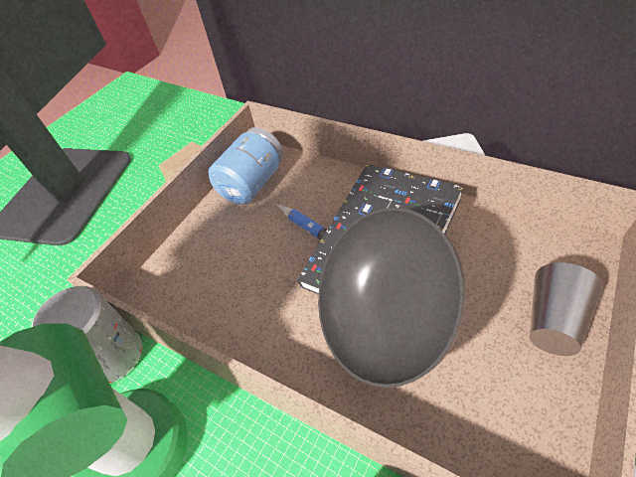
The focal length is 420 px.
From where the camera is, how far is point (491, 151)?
38.34 inches

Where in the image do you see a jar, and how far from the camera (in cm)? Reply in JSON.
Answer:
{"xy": [245, 166], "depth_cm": 62.2}

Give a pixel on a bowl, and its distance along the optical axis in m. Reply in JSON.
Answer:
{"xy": [392, 297], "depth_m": 0.472}

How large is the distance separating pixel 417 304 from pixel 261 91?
96.5 centimetres

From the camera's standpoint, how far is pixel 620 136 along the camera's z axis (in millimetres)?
803

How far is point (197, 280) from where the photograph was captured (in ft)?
1.926

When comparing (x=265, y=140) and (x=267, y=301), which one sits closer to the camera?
(x=267, y=301)

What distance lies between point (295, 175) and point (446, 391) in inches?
15.89

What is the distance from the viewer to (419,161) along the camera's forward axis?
62.9cm

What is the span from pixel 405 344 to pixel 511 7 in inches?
25.42

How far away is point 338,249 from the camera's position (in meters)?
0.495

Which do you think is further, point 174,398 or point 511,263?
point 511,263

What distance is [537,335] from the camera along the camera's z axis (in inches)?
17.64

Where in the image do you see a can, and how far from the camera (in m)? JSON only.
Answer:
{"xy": [97, 326], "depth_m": 0.445}

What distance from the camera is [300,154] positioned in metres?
0.732

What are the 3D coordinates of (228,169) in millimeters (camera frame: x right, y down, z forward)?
(-130, -100, 612)

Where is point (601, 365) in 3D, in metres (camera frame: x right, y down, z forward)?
(0.307, 0.137, 0.457)

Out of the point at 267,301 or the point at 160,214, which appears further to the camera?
the point at 160,214

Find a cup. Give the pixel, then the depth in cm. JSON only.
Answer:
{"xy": [562, 307], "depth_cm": 43.8}

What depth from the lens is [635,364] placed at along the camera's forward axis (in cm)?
38.4

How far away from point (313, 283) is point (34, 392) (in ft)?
1.008
